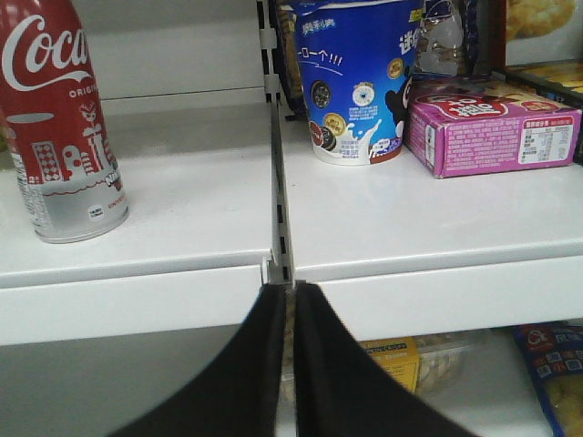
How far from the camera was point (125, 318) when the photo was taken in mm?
222

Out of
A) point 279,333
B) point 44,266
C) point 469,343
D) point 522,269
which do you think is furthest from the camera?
point 469,343

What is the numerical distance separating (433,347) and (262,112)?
0.295 metres

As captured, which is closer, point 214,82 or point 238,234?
point 238,234

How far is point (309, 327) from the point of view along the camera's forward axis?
92 millimetres

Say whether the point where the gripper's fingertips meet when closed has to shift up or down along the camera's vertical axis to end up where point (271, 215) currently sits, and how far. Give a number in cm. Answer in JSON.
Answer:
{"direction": "up", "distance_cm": 2.4}

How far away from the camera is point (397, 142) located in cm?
31.9

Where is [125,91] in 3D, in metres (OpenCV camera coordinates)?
(-0.192, -0.131, 0.523)

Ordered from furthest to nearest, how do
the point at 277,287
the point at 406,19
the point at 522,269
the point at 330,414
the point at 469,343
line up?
the point at 469,343 > the point at 406,19 > the point at 522,269 > the point at 277,287 > the point at 330,414

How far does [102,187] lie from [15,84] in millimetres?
64

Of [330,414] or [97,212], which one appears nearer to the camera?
[330,414]

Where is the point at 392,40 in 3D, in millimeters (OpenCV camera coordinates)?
(61, -100, 275)

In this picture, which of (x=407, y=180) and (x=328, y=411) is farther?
(x=407, y=180)

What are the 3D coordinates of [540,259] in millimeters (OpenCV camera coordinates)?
(110, 25, 201)

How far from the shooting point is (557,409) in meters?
0.432

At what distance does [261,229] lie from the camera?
24.5 cm

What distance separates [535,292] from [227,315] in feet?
0.466

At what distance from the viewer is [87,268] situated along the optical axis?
224 millimetres

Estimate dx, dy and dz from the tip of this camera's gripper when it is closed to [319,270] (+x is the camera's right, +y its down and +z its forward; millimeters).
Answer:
(13, 0, 85)

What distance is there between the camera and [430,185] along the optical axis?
0.275 m

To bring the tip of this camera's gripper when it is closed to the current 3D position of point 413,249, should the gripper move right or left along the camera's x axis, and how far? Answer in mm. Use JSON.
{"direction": "right", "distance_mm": 57}

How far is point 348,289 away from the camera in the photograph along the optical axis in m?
0.200

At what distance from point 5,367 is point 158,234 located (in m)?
0.494

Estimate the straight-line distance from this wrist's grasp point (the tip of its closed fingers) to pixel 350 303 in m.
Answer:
0.085

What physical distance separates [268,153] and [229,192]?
3.00 inches

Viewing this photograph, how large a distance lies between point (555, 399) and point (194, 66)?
513 mm

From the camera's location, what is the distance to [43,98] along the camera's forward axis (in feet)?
0.708
